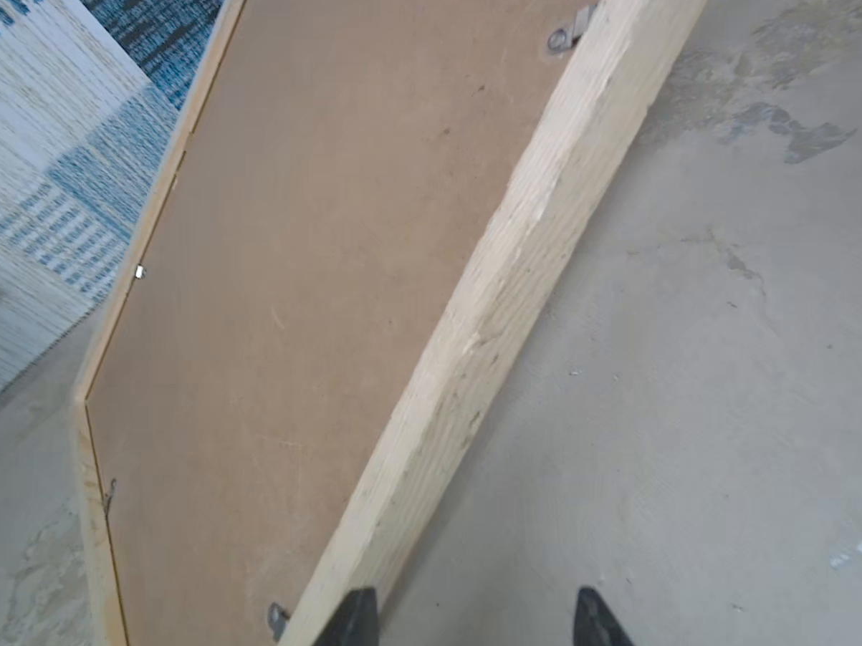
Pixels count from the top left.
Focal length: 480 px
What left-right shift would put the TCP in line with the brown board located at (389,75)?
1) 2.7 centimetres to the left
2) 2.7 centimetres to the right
1
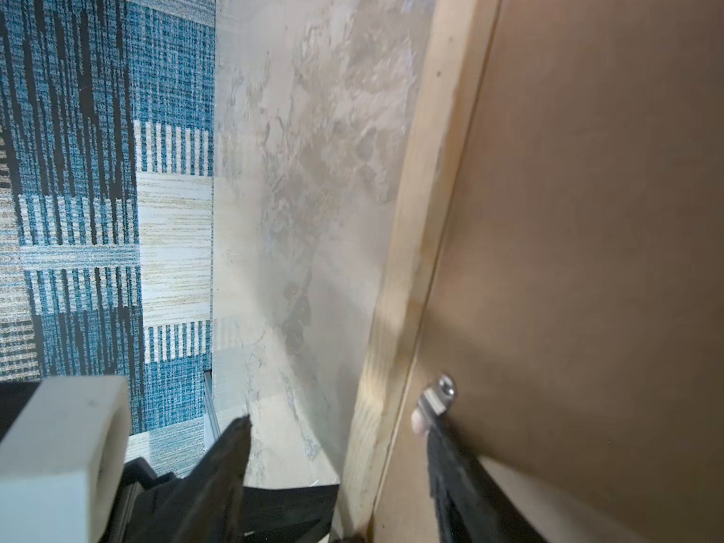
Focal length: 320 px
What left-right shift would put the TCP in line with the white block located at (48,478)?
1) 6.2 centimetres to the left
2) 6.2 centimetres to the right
1
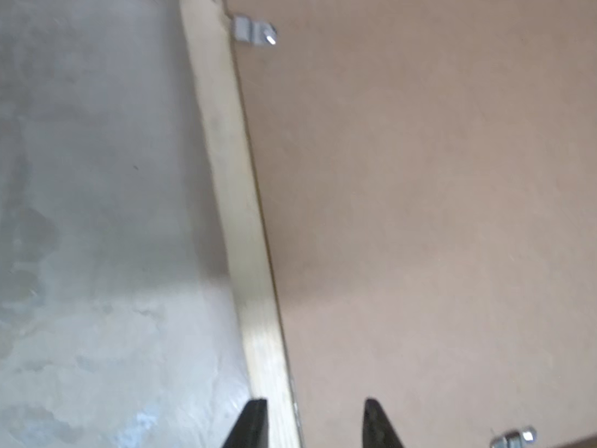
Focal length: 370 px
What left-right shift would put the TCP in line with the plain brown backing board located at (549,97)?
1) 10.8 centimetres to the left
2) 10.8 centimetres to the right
2
